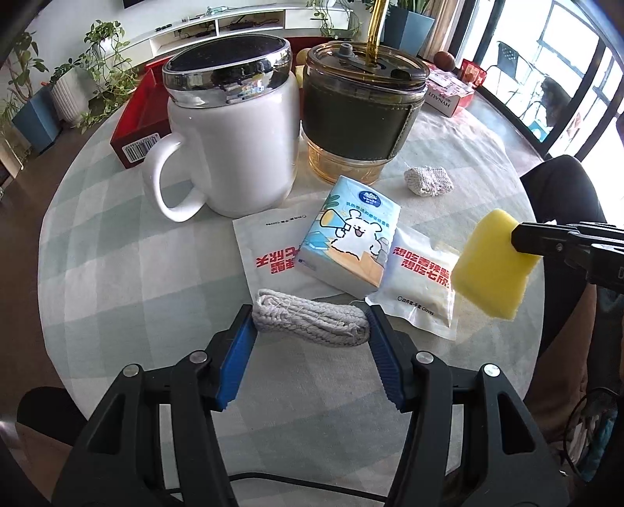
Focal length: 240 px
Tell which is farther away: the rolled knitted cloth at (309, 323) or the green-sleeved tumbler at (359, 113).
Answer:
the green-sleeved tumbler
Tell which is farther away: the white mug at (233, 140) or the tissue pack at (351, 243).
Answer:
the tissue pack
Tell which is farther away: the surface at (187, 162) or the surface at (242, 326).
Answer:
the surface at (187, 162)
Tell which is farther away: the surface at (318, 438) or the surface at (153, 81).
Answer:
the surface at (153, 81)
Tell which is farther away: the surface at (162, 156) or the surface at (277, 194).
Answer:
the surface at (277, 194)
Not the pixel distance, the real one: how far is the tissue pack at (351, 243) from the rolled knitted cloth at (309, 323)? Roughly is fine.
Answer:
2 inches
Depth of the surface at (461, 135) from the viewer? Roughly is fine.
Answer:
11 inches
